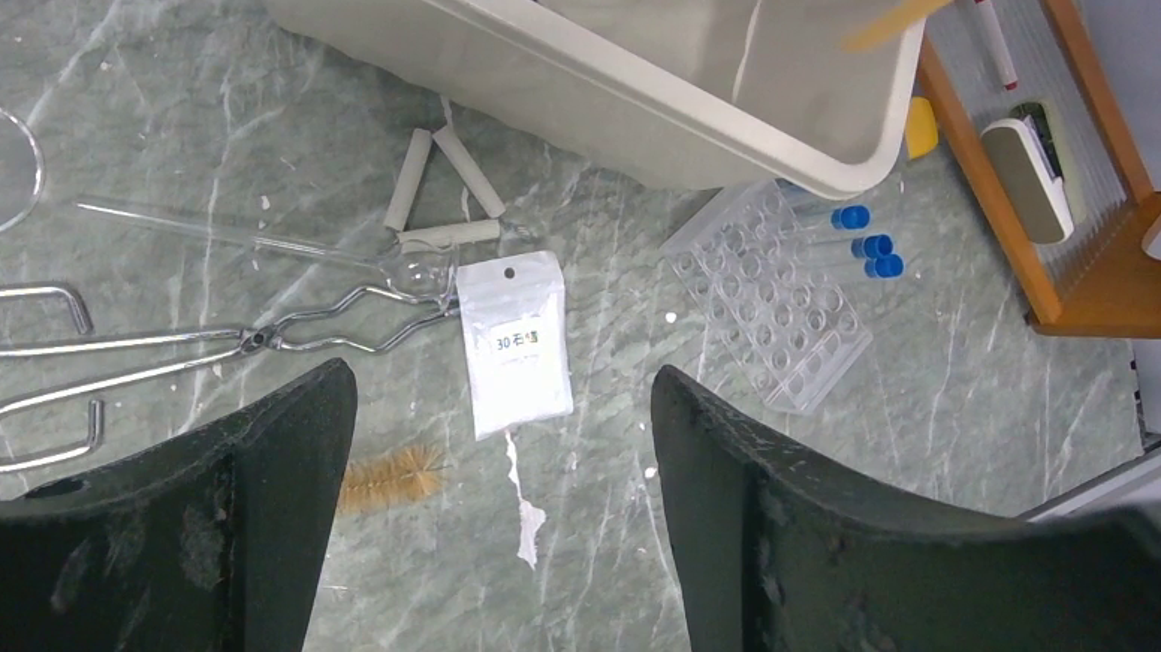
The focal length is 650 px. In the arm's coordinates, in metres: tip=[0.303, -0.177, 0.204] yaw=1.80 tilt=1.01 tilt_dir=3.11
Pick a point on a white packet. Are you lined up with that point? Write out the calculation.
White packet: pixel (509, 286)
Where the gripper would land if lowered straight down: (369, 355)
Offset right in the image ≈ 0.067 m
Offset up in the image ≈ 0.038 m
Image right, in the arm's axes = (cos(yaw), sin(yaw)) = (cos(1.80), sin(1.80)) = (-0.227, 0.974)
Image up, in the arm's axes = (-sin(yaw), cos(yaw)) = (-0.974, -0.227)
Move = offset right · image right + offset up · image up = 0.067 · (-0.227, 0.974) + 0.038 · (-0.974, -0.227) = (-0.052, 0.057) m
New position = tip + move = (0.303, -0.177) + (-0.052, 0.057) = (0.251, -0.120) m
Distance to move = √((-0.052)² + 0.057²) = 0.077 m
Lined up (within 0.02 m)? 0.077 ≥ 0.02, so no
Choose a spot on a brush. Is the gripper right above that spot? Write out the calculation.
Brush: pixel (395, 479)
Where the gripper would land if lowered straight down: (369, 355)
Offset right in the image ≈ 0.013 m
Offset up in the image ≈ -0.060 m
Image right, in the arm's axes = (cos(yaw), sin(yaw)) = (cos(1.80), sin(1.80)) = (-0.227, 0.974)
Image up, in the arm's axes = (-sin(yaw), cos(yaw)) = (-0.974, -0.227)
Move = offset right · image right + offset up · image up = 0.013 · (-0.227, 0.974) + (-0.060) · (-0.974, -0.227) = (0.055, 0.026) m
New position = tip + move = (0.303, -0.177) + (0.055, 0.026) = (0.358, -0.151) m
Distance to move = √(0.055² + 0.026²) = 0.061 m
Lined up (within 0.02 m)? 0.061 ≥ 0.02, so no
